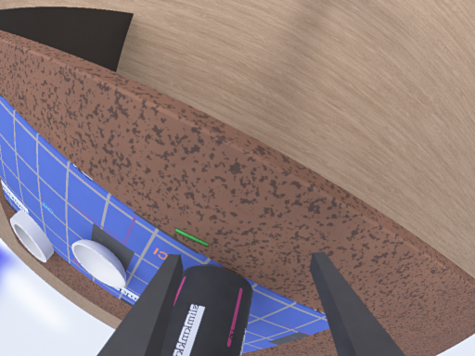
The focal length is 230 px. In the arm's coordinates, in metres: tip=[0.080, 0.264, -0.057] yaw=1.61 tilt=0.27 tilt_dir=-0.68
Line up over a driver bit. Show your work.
Driver bit: at (191, 237)
Spot straight below the gripper: (255, 221)
Gap right in the image ~ -0.052 m
Gap up in the image ~ -0.024 m
Image right, in the arm's axes = (cos(yaw), sin(yaw)) = (cos(1.61), sin(1.61)) = (-0.039, 0.999)
Image up, in the arm's axes = (-sin(yaw), cos(yaw)) = (-0.999, -0.039)
Move = gap right * image right + gap up * image up = -0.052 * (-0.039, 0.999) + (-0.024) * (-0.999, -0.039) = (0.026, -0.051) m
Target = tip + move = (0.080, 0.264) + (0.026, -0.051) = (0.106, 0.213) m
Length of the move = sqrt(0.026**2 + (-0.051)**2) = 0.057 m
Lined up to begin with (within 0.02 m)? 0.057 >= 0.02, so no
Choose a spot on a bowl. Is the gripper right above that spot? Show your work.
Bowl: at (99, 263)
Spot straight below the gripper: (255, 221)
Gap right in the image ~ -0.198 m
Gap up in the image ~ -0.108 m
Image right, in the arm's axes = (cos(yaw), sin(yaw)) = (cos(1.61), sin(1.61)) = (-0.039, 0.999)
Image up, in the arm's axes = (-sin(yaw), cos(yaw)) = (-0.999, -0.039)
Move = gap right * image right + gap up * image up = -0.198 * (-0.039, 0.999) + (-0.108) * (-0.999, -0.039) = (0.116, -0.194) m
Target = tip + move = (0.080, 0.264) + (0.116, -0.194) = (0.196, 0.070) m
Length of the move = sqrt(0.116**2 + (-0.194)**2) = 0.226 m
Lined up (within 0.02 m)? 0.226 >= 0.02, so no
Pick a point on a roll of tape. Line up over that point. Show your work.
Roll of tape: at (33, 234)
Spot straight below the gripper: (255, 221)
Gap right in the image ~ -0.339 m
Gap up in the image ~ -0.086 m
Image right, in the arm's axes = (cos(yaw), sin(yaw)) = (cos(1.61), sin(1.61)) = (-0.039, 0.999)
Image up, in the arm's axes = (-sin(yaw), cos(yaw)) = (-0.999, -0.039)
Move = gap right * image right + gap up * image up = -0.339 * (-0.039, 0.999) + (-0.086) * (-0.999, -0.039) = (0.099, -0.335) m
Target = tip + move = (0.080, 0.264) + (0.099, -0.335) = (0.179, -0.071) m
Length of the move = sqrt(0.099**2 + (-0.335)**2) = 0.349 m
Lined up to begin with (within 0.02 m)? 0.349 >= 0.02, so no
